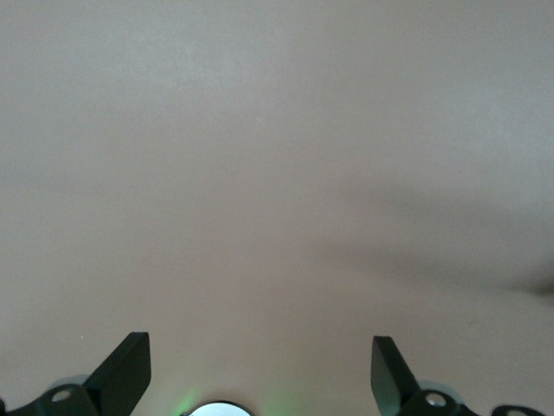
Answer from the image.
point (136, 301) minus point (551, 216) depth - 94 millimeters
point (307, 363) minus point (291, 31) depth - 120 millimeters
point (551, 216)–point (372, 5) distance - 410 millimeters
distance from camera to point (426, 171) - 561 millimeters
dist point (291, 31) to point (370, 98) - 147 millimeters
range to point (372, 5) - 516 millimeters
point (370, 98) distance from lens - 544 millimeters
